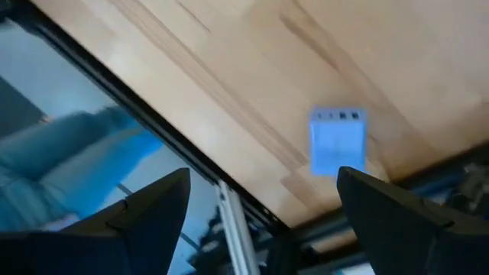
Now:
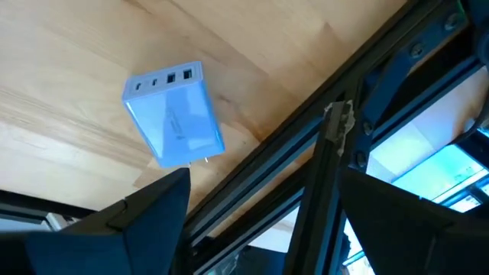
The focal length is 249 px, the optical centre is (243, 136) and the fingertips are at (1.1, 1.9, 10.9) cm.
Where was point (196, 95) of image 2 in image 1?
[357, 132]
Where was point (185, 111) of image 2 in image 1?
[345, 140]
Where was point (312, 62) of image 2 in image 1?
[462, 129]
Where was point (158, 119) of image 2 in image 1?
[325, 140]
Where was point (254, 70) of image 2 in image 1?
[405, 124]
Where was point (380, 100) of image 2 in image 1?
out of view
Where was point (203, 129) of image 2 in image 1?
[352, 157]
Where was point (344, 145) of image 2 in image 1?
[478, 202]
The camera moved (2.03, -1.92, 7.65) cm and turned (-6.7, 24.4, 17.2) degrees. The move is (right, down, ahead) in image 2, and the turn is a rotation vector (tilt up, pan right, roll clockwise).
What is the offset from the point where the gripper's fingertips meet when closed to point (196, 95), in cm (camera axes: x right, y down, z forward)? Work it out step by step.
In image 1: (357, 132)
Lens distortion: small
Corrected for the turn = (357, 132) rotated by (6.7, -24.4, -17.2) degrees = (236, 88)
Shift in x = 236 − 196 = 40 px
Pixels from centre = 236 − 243 = -7 px
Depth = (focal length × move right − pixels from centre × move ahead) / shift = (249 × 2.03 − (-7) × 7.65) / 40 = (505.47 − (-53.55)) / 40 = 559.02 / 40 = 14.0 cm
Right of the camera = (x − centre x) × depth / focal length = (196 − 243) × 14.0 / 249 = -2.6 cm
Down from the camera = (y − centre y) × depth / focal length = (95 − 136) × 14.0 / 249 = -2.3 cm
Offset = (right, down, depth) − fingertips = (-2.6, -2.3, 14.0) − (1.1, 1.9, 10.9) = (-3.7, -4.2, 3.1) cm
Is that point where the fingertips would close? no
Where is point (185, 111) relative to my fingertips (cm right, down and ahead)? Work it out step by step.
In image 1: (345, 140)
Lens distortion: small
Corrected for the turn = (345, 140) rotated by (6.7, -24.4, -17.2) degrees = (228, 98)
Shift in x = 228 − 185 = 43 px
Pixels from centre = 228 − 243 = -15 px
Depth = (focal length × move right − pixels from centre × move ahead) / shift = (249 × 2.03 − (-15) × 7.65) / 43 = (505.47 − (-114.75)) / 43 = 620.22 / 43 = 14.4 cm
Right of the camera = (x − centre x) × depth / focal length = (185 − 243) × 14.4 / 249 = -3.4 cm
Down from the camera = (y − centre y) × depth / focal length = (111 − 136) × 14.4 / 249 = -1.4 cm
Offset = (right, down, depth) − fingertips = (-3.4, -1.4, 14.4) − (1.1, 1.9, 10.9) = (-4.5, -3.3, 3.5) cm
Is that point where the fingertips would close? no
